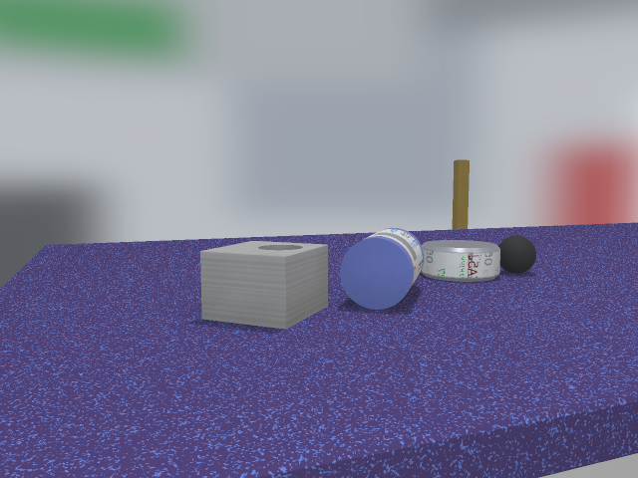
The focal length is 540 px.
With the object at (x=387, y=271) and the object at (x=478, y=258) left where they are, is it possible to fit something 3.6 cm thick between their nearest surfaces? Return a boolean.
False
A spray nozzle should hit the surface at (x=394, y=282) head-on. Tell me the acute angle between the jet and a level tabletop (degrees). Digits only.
0
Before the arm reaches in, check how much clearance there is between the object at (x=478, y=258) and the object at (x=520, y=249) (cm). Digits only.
0.5
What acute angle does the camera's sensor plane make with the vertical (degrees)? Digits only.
6
